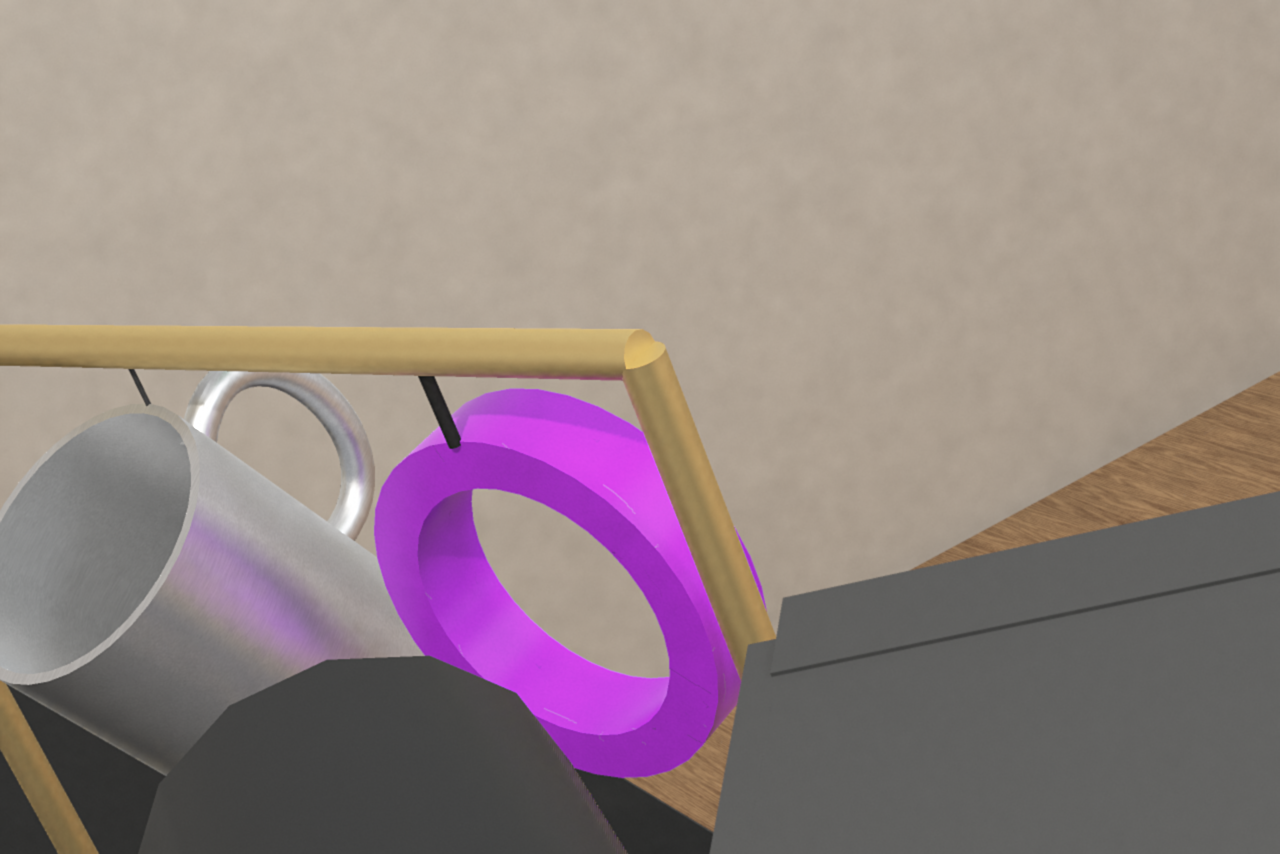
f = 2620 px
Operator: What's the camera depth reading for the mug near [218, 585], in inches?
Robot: Approx. 26.4 inches.
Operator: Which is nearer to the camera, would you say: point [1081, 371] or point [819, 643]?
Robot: Point [819, 643].
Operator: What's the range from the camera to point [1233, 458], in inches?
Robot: Approx. 118.5 inches.
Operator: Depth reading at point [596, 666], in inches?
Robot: Approx. 27.4 inches.
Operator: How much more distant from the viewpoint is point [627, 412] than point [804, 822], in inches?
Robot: Approx. 101.6 inches.
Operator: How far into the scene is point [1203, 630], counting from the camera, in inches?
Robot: Approx. 10.4 inches.
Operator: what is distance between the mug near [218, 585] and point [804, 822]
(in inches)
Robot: Approx. 17.0 inches.
